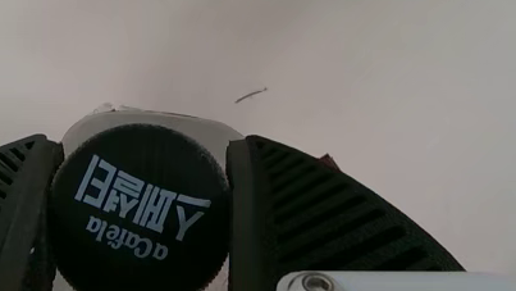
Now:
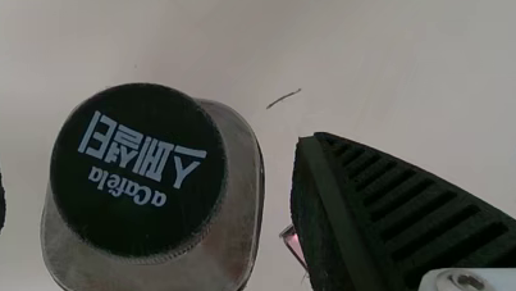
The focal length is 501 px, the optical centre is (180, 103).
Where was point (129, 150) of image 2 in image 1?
moved
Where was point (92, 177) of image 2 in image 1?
moved
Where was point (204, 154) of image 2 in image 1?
moved
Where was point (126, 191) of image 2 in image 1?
moved
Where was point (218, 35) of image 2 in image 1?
[197, 33]
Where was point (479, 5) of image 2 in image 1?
[430, 31]
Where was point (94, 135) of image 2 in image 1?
moved
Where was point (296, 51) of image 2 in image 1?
[265, 55]
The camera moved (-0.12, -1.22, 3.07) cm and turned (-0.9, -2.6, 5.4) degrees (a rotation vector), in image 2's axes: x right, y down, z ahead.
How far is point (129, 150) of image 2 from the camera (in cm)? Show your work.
Match in image 1: it moved, so can't triangulate
Depth by eye ≈ 10.7 cm
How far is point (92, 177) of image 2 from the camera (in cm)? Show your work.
Match in image 1: it moved, so can't triangulate
Depth by eye ≈ 10.5 cm
